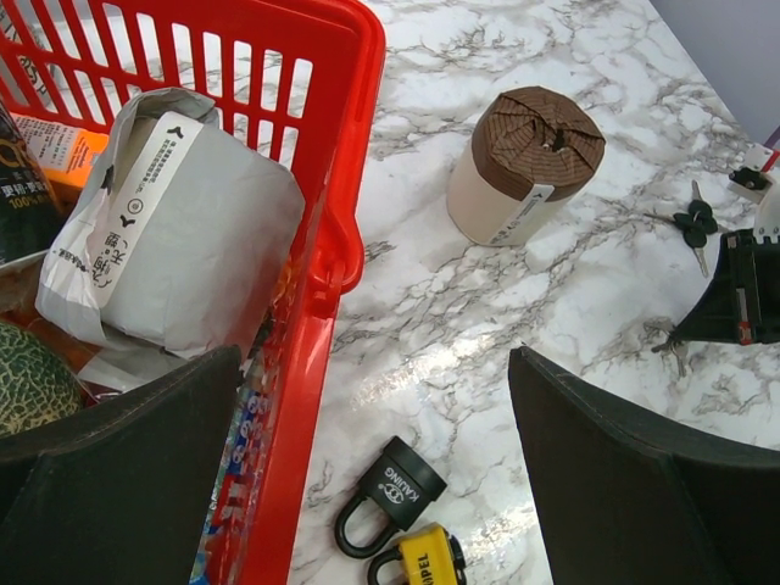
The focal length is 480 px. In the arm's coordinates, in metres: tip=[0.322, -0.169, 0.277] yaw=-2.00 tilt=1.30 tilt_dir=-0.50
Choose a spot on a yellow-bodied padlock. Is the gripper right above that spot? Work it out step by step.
Yellow-bodied padlock: pixel (429, 553)
Spot straight below the gripper: (313, 450)
Error right in the image ≈ 0.087 m
Error up in the image ≈ -0.074 m
Image right, in the arm's axes = (cos(yaw), sin(yaw)) = (cos(-2.00), sin(-2.00)) = (-0.416, -0.909)
Image up, in the arm's axes = (-sin(yaw), cos(yaw)) = (0.909, -0.416)
Move = error right · image right + error up · image up = 0.087 · (-0.416, -0.909) + (-0.074) · (0.909, -0.416) = (-0.103, -0.048) m
New position = tip + move = (0.322, -0.169) + (-0.103, -0.048) = (0.219, -0.217) m
Length of the move = √((-0.103)² + (-0.048)²) = 0.114 m
Lined up (within 0.02 m)? 0.114 ≥ 0.02, so no
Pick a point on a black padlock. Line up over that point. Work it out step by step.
Black padlock: pixel (399, 482)
Spot straight below the gripper: (313, 450)
Error right in the image ≈ 0.064 m
Error up in the image ≈ -0.025 m
Image right, in the arm's axes = (cos(yaw), sin(yaw)) = (cos(-2.00), sin(-2.00)) = (-0.416, -0.909)
Image up, in the arm's axes = (-sin(yaw), cos(yaw)) = (0.909, -0.416)
Move = error right · image right + error up · image up = 0.064 · (-0.416, -0.909) + (-0.025) · (0.909, -0.416) = (-0.049, -0.048) m
New position = tip + move = (0.322, -0.169) + (-0.049, -0.048) = (0.273, -0.217) m
Length of the move = √((-0.049)² + (-0.048)²) = 0.069 m
Lined up to begin with (within 0.02 m)? 0.069 ≥ 0.02, so no
